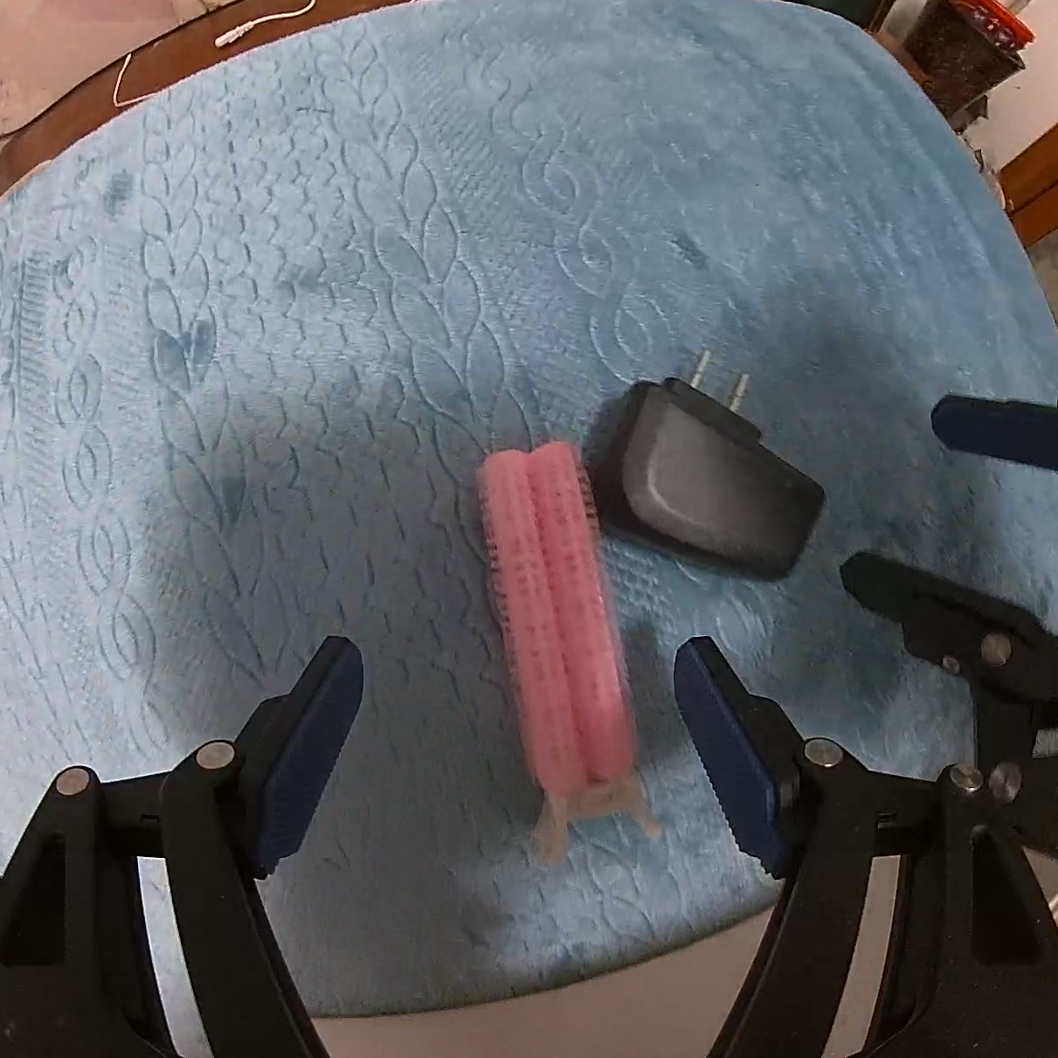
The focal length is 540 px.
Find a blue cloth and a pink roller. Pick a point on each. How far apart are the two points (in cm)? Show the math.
Blue cloth: at (179, 425), depth ~ 13.6 cm
Pink roller: at (538, 515), depth ~ 12.0 cm
Offset across the image ~ 10.8 cm
Depth offset = 13.6 - 12.0 = 1.6 cm
Total distance = sqrt(offset across the image**2 + depth offset**2) = sqrt(10.8**2 + 1.6**2) = 10.9 cm
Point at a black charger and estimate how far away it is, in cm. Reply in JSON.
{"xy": [688, 480], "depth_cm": 11.8}
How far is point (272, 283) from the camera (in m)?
0.140
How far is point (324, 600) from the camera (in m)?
0.134
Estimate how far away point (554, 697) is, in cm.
11.5
